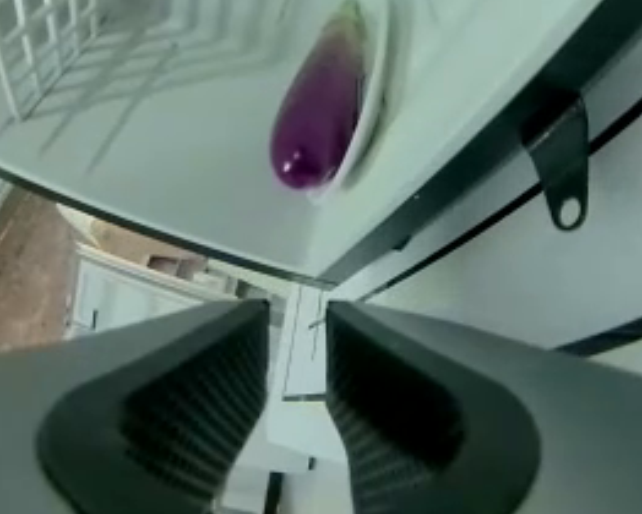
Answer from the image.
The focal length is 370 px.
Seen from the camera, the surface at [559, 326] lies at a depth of 6 in.
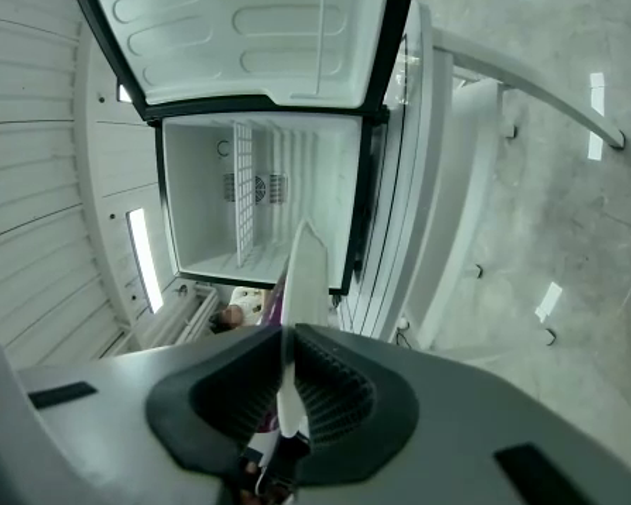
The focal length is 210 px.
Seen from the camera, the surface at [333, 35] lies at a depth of 8 in.
